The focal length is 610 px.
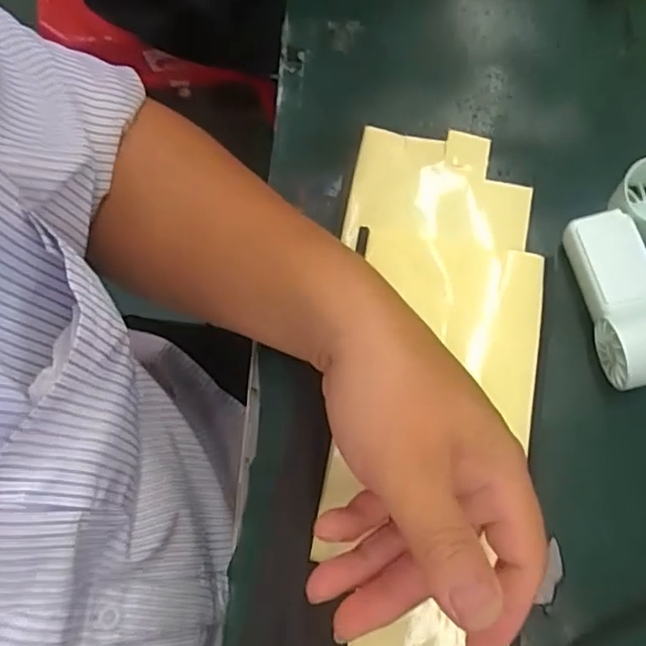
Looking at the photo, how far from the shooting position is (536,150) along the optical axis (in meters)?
0.343

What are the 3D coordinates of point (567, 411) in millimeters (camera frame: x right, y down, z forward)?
(130, 48, 311)

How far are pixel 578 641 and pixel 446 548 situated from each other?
142 mm

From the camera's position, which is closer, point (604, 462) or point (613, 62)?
point (604, 462)

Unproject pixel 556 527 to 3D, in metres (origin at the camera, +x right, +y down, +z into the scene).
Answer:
(0.119, 0.104, 0.297)

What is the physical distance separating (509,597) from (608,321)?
14.2 centimetres

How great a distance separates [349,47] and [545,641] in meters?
0.356

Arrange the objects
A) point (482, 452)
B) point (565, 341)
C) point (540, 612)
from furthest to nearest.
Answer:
point (565, 341), point (540, 612), point (482, 452)

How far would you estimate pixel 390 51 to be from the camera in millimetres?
378

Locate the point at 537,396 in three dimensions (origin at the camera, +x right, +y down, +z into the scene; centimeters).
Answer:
(11.4, 3.9, 31.1)

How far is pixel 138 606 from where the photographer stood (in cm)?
31.4

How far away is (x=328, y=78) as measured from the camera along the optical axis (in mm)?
379

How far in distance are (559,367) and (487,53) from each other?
202mm

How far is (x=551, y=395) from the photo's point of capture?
0.311m

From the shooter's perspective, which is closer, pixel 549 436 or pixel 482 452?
pixel 482 452

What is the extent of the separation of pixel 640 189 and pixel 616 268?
0.226 feet

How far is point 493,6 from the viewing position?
1.226 feet

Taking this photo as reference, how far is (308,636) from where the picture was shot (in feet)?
1.070

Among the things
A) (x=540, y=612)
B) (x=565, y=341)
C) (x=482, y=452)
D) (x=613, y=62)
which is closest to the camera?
(x=482, y=452)

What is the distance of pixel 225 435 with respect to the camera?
47.6cm

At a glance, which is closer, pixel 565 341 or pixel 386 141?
pixel 565 341

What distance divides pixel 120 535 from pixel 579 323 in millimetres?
252

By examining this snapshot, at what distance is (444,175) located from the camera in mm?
340
